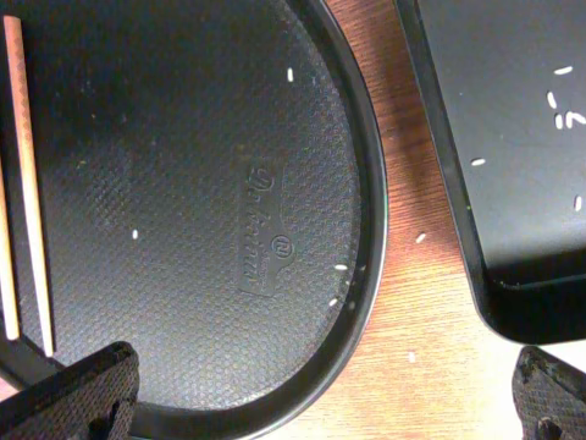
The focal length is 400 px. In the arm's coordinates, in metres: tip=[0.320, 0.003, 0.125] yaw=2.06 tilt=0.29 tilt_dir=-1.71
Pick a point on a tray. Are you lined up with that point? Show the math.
Tray: at (559, 292)
Where the gripper would land: (378, 231)
Offset right in the image ≈ 0.091 m
Offset up in the image ≈ -0.028 m
Image right, in the arm's axes = (cos(yaw), sin(yaw)) = (cos(2.06), sin(2.06)) = (-0.470, 0.883)
Image up, in the arm's axes = (-sin(yaw), cos(yaw)) = (-0.883, -0.470)
Move = offset right · image right + offset up · image up = 0.091 · (-0.470, 0.883) + (-0.028) · (-0.883, -0.470) = (-0.018, 0.094) m
New position = tip + move = (0.320, 0.003) + (-0.018, 0.094) = (0.302, 0.097) m
Length of the move = √((-0.018)² + 0.094²) = 0.096 m
Lined up (within 0.02 m)? 0.096 ≥ 0.02, so no
